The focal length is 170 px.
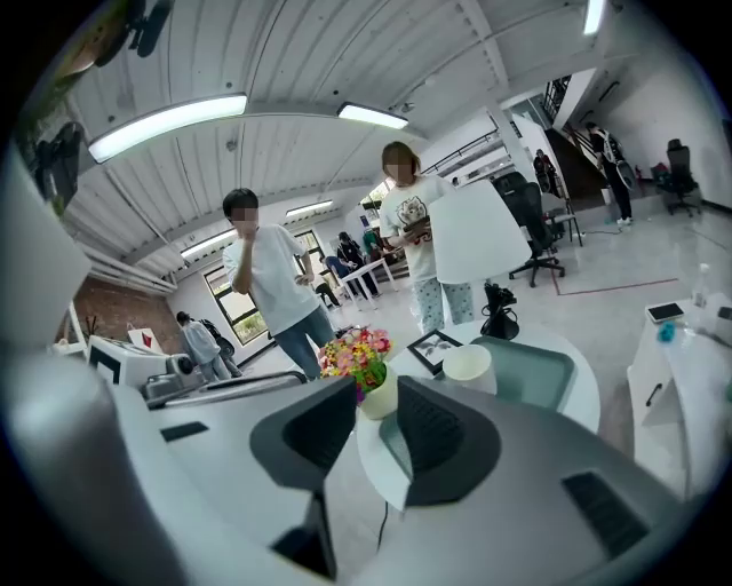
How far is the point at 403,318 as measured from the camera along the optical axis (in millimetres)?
2234

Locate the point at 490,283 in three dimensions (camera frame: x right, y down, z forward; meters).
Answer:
(0.283, -0.020, 0.360)

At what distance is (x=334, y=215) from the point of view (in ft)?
16.363

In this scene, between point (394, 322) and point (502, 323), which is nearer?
point (502, 323)

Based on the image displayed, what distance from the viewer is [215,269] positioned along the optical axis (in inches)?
130.23

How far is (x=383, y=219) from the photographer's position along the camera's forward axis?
3.501ft

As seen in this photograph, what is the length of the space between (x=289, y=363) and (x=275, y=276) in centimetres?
224.2

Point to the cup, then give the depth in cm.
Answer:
[466,367], 24.2 cm

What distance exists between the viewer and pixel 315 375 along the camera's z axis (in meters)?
1.029

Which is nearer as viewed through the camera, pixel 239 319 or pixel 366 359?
pixel 366 359

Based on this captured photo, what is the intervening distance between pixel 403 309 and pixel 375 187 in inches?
134.97

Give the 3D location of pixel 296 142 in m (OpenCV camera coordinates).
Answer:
(-0.996, -2.028, 1.808)

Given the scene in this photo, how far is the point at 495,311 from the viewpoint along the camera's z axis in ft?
1.177

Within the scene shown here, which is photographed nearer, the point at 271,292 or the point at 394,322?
the point at 271,292

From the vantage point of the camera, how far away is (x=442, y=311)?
1.109 m

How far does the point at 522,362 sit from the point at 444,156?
441.2 cm

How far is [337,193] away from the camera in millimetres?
3906

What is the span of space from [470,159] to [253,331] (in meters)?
5.931
